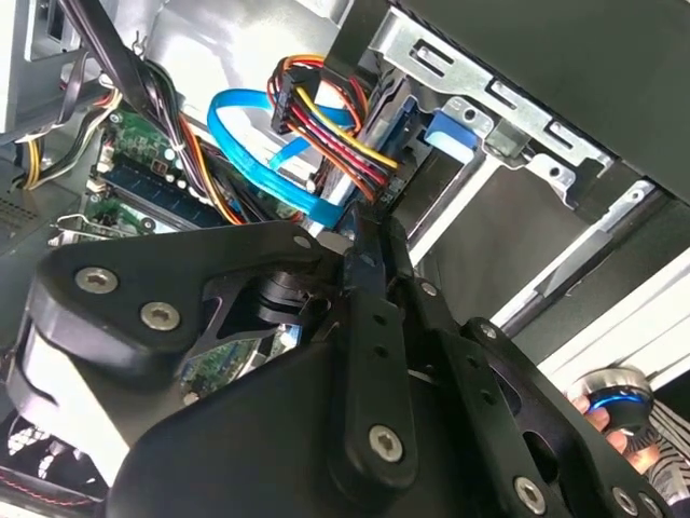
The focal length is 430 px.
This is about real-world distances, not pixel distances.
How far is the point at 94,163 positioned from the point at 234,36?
0.486ft

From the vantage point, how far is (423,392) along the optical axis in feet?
0.299

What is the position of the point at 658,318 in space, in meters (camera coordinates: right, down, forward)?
(0.273, 0.055, 0.366)

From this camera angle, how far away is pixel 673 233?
0.442 ft

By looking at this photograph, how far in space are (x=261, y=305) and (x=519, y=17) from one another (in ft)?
0.323

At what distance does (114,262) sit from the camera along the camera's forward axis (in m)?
0.078

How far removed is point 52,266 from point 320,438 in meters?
0.053

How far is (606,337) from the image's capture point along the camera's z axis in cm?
38.3

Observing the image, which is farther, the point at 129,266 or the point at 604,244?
the point at 604,244

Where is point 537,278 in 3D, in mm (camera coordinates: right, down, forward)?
(72, 9, 158)

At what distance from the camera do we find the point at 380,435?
0.220ft

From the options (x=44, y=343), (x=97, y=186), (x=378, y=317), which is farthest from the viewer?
(x=97, y=186)

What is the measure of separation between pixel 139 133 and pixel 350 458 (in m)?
0.304

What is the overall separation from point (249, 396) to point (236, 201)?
206 millimetres

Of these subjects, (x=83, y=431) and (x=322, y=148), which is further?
(x=322, y=148)

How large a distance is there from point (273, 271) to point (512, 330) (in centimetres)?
10.6

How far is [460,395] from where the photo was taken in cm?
8.5

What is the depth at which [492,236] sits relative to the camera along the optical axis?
243mm

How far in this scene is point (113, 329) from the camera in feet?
0.219

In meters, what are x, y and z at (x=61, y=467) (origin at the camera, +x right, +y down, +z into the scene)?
(-0.210, 0.158, 0.315)

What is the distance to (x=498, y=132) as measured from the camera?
14.2 cm

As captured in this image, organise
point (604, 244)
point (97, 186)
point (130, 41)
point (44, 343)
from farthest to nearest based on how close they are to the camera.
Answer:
point (97, 186) → point (130, 41) → point (604, 244) → point (44, 343)
